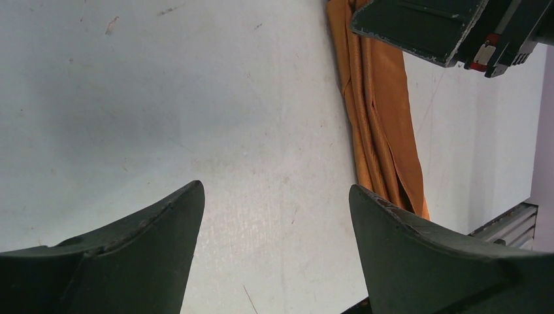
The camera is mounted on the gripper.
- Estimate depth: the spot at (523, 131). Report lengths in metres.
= 0.532
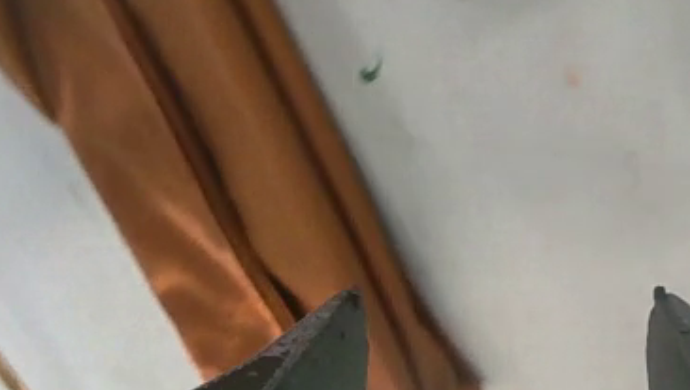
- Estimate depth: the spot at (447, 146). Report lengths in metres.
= 0.208
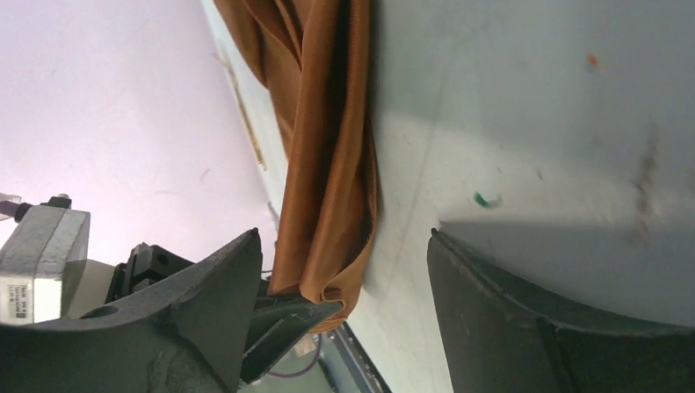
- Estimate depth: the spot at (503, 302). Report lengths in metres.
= 0.081
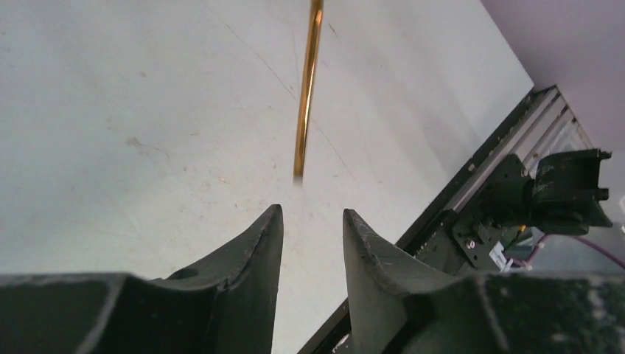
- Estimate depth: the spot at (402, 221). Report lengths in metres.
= 0.408
